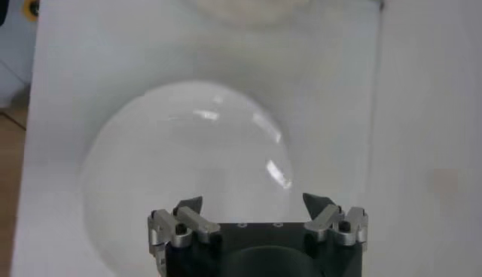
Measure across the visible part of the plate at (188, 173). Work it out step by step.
Actual size ≈ 31.1 cm
Opposite edges: (85, 206), (282, 136)
Size in the image = √((282 − 85)² + (206 − 136)²) = 209 px
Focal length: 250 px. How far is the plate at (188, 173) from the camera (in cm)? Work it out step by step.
Depth = focal length × actual size ÷ size in the image = 250 × 31.1 ÷ 209 = 37.2 cm
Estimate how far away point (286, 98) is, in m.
0.445
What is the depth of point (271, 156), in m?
0.428
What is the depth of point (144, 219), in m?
0.357
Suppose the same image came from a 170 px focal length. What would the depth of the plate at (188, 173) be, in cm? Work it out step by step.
Depth = focal length × actual size ÷ size in the image = 170 × 31.1 ÷ 209 = 25.3 cm
